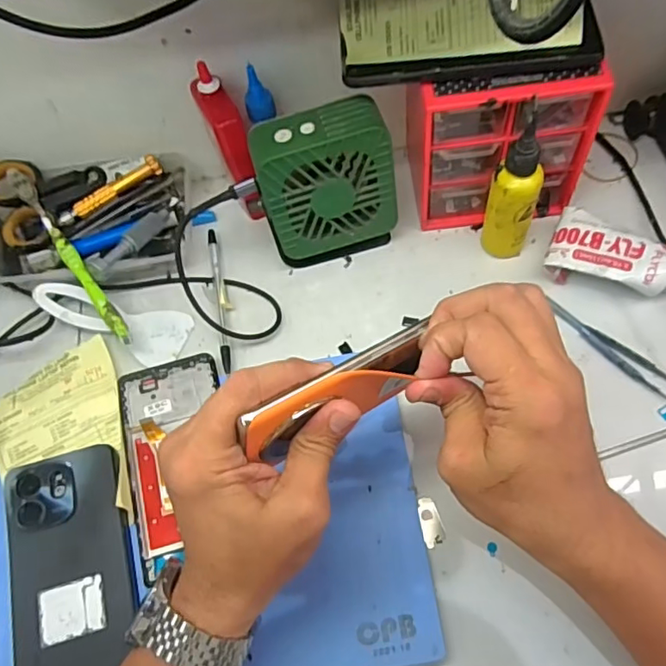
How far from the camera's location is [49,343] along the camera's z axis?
1.510ft

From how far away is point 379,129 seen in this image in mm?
388

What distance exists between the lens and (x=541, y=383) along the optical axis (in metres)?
0.234

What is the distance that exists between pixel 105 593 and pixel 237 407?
192mm

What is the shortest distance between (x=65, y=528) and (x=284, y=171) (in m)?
0.282

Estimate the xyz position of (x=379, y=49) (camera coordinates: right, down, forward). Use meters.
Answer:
(0.033, -0.183, 0.393)

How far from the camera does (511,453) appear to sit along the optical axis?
0.236m

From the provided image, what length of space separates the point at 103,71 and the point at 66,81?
1.13 inches

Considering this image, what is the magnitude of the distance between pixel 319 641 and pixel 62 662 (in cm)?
15.8

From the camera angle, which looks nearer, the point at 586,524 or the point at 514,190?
the point at 586,524

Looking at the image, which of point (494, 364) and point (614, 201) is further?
point (614, 201)

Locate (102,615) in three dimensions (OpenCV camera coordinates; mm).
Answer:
(-146, 180, 332)

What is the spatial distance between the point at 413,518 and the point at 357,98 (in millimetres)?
293

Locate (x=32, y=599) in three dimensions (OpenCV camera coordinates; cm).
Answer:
(-19.2, 17.2, 34.0)

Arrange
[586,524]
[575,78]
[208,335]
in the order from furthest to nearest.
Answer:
[208,335], [575,78], [586,524]

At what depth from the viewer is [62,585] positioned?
0.342 meters

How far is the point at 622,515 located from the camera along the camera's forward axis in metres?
0.252

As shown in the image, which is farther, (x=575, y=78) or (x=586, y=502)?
(x=575, y=78)

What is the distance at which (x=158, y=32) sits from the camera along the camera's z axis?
0.431 m

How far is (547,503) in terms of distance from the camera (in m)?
0.238

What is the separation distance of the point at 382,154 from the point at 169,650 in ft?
1.102

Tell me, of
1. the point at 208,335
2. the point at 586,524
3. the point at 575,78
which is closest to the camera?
the point at 586,524

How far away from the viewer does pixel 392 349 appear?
0.285m
